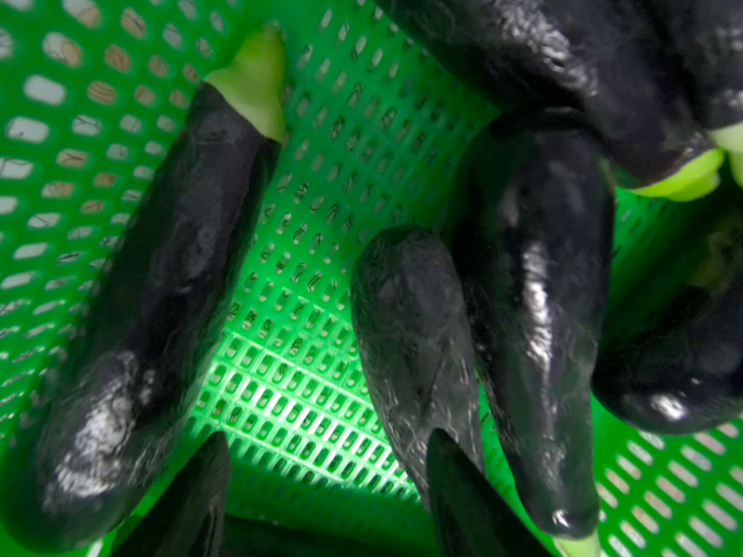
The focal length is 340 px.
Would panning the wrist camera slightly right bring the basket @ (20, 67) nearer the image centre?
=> no
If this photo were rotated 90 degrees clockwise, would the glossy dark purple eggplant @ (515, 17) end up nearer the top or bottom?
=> bottom
